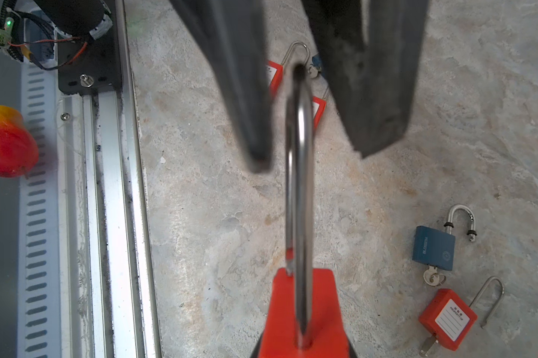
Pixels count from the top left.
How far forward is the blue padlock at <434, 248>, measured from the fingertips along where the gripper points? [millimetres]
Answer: The blue padlock at <434, 248>: 175 millimetres.
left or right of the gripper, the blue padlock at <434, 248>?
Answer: Right, as far as I can tell.
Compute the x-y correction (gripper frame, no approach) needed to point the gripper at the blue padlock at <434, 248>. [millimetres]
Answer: Move 162 millimetres to the right and 90 millimetres down.
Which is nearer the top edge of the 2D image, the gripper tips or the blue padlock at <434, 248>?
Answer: The blue padlock at <434, 248> is closer to the top edge than the gripper tips.
